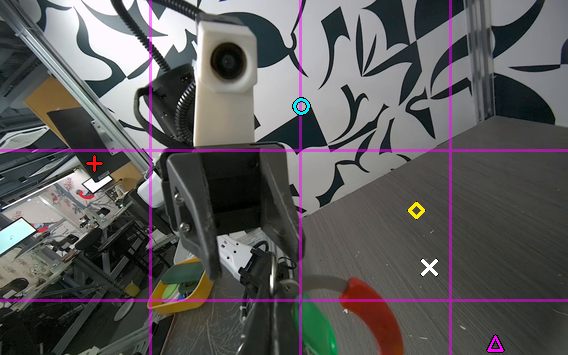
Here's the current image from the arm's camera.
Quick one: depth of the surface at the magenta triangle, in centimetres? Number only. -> 27.7
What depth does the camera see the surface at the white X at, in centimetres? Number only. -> 38.6
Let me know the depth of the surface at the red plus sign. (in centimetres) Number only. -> 62.8
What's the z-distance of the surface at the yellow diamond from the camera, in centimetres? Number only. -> 49.3
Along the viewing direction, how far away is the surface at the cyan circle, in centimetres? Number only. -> 61.9
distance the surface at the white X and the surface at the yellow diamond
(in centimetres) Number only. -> 14.9
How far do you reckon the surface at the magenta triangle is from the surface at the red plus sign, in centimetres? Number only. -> 97.4
